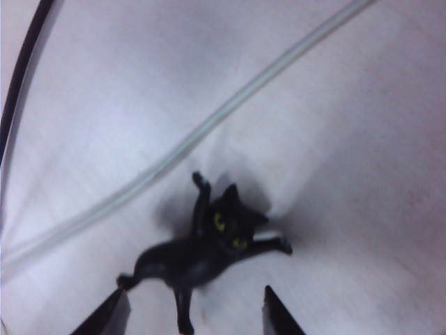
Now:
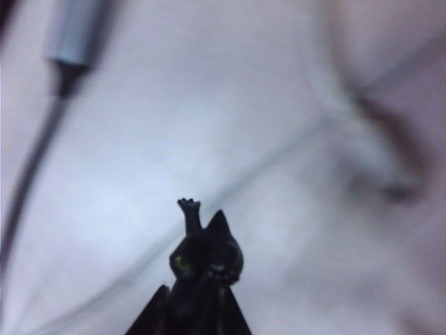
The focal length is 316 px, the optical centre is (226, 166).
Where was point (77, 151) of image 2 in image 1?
[84, 10]
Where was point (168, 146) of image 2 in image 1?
out of view
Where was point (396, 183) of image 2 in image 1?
out of view
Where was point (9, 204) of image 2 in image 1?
[1, 87]
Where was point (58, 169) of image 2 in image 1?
[60, 37]
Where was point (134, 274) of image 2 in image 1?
[153, 166]
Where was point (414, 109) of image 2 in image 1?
out of view
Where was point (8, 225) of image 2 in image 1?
out of view
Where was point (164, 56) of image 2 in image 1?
out of view
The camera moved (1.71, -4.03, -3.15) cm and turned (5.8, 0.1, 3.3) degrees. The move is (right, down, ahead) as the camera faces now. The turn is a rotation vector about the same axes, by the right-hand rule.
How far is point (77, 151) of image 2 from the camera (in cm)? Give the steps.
In image 1: (84, 10)
Lens distortion: small
Corrected for the turn = (84, 10) rotated by (-5.8, -0.1, -3.3) degrees = (82, 56)
Shift in y = 56 - 151 = -95 px
Pixels from centre = 56 - 166 = -110 px
Depth = (focal length * move down - pixels from centre * move ahead) / shift = (316 * (-4.03) - (-110) * (-3.15)) / (-95) = (-1273.48 - 346.5) / (-95) = -1619.98 / (-95) = 17.1 cm
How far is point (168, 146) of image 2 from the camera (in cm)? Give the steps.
In image 1: out of view, so can't triangulate
Depth ≈ 14.9 cm
